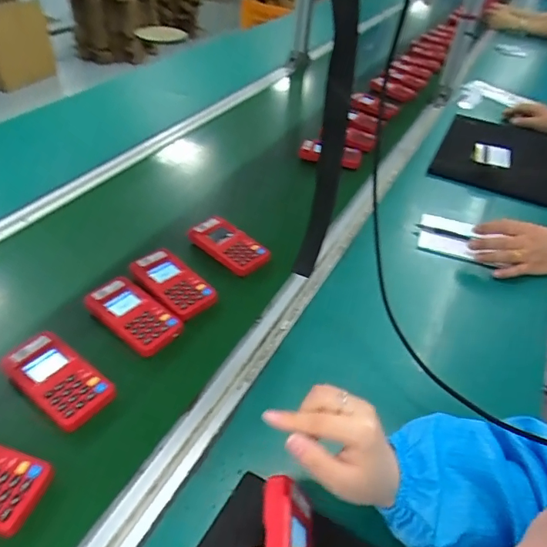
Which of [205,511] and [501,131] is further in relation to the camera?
[501,131]

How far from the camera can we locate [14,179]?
182.9 centimetres

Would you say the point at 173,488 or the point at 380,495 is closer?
the point at 380,495

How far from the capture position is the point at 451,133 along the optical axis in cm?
96.8

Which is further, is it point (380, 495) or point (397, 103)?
point (397, 103)

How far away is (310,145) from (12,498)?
76.3 centimetres

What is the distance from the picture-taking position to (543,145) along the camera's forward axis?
3.346 feet

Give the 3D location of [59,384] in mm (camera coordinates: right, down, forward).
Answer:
(-226, 118, 491)

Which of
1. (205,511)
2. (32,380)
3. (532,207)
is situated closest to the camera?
(205,511)

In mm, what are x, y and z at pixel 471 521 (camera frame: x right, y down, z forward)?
(162, 202, 378)

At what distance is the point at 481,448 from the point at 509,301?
41.1cm

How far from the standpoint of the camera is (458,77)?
1.15m

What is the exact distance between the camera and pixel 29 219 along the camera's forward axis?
0.73 metres

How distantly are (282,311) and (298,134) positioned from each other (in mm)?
455

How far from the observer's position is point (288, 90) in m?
1.46

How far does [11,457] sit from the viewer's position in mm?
428

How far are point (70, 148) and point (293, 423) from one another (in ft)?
5.82

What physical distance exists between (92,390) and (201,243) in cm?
27.8

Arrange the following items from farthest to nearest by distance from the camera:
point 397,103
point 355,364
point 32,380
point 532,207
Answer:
point 397,103 → point 532,207 → point 355,364 → point 32,380

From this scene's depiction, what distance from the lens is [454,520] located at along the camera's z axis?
1.257ft

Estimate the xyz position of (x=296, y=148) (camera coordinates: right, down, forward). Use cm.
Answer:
(4.8, -25.3, 94.0)

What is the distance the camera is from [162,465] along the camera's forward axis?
17.70 inches

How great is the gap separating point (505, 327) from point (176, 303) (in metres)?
0.52
